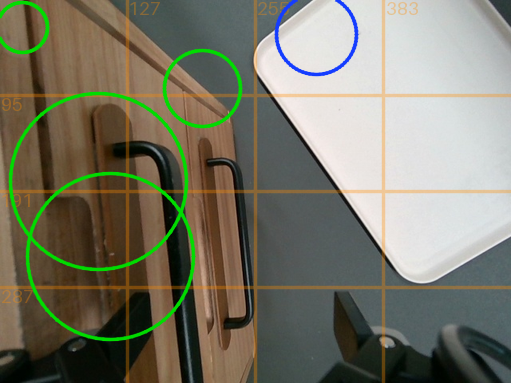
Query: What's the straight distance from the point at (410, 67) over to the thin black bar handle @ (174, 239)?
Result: 14.6 inches.
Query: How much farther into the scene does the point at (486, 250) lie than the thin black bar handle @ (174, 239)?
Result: 8.6 inches.
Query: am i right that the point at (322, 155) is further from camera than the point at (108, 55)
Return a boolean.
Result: True
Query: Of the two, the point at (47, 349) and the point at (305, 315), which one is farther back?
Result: The point at (305, 315).
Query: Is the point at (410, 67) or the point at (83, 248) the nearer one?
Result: The point at (83, 248).
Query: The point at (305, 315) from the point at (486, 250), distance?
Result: 9.5 inches.
